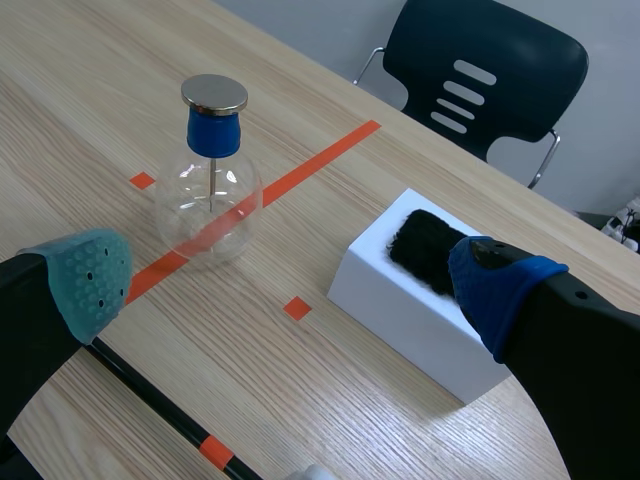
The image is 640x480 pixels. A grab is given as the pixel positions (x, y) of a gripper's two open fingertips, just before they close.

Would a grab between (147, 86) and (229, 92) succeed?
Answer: No

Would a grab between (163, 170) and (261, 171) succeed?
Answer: No

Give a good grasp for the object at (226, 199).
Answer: [[167, 135], [258, 141]]

